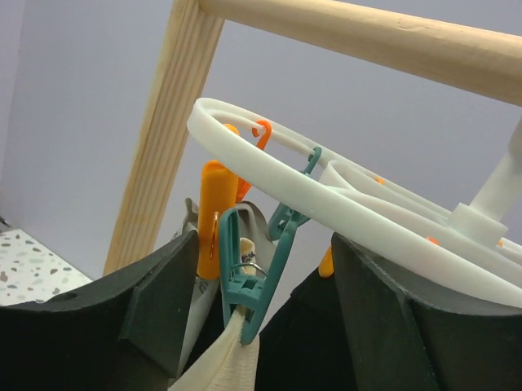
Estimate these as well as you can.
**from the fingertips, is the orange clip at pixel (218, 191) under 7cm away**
yes

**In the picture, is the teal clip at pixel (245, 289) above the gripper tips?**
no

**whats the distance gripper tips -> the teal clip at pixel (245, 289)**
0.024m

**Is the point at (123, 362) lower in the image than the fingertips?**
yes

